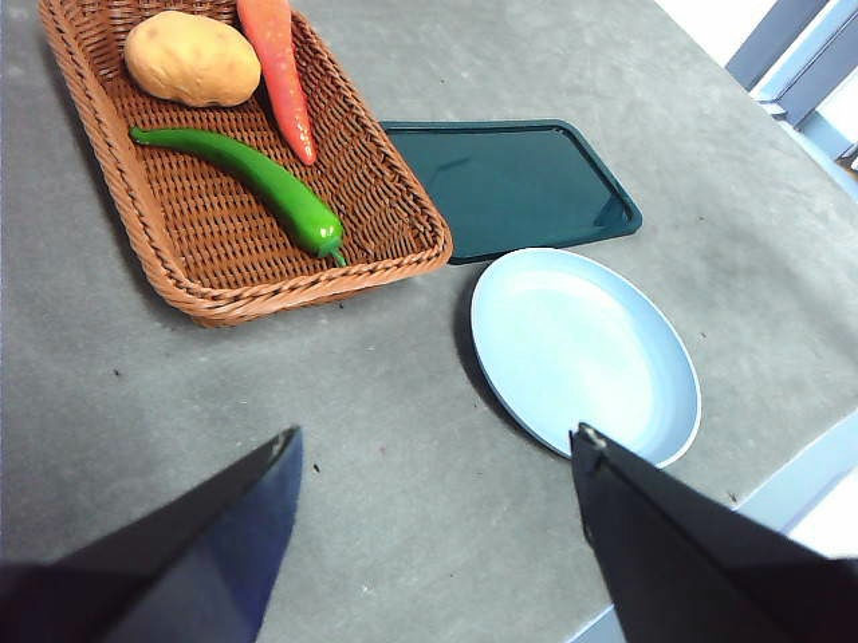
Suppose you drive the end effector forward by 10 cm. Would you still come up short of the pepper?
yes
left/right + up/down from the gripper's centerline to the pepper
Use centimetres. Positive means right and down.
[-12.5, -1.8]
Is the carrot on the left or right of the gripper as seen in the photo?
left
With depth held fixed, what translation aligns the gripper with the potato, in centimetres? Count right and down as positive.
[-17.2, -9.3]
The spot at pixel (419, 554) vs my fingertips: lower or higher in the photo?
lower
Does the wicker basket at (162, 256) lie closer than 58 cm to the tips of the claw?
yes
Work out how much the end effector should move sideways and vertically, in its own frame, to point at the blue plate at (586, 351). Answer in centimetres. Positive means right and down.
[12.0, 12.4]
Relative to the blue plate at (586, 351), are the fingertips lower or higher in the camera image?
lower
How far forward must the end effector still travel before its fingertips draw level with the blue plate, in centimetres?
34.1
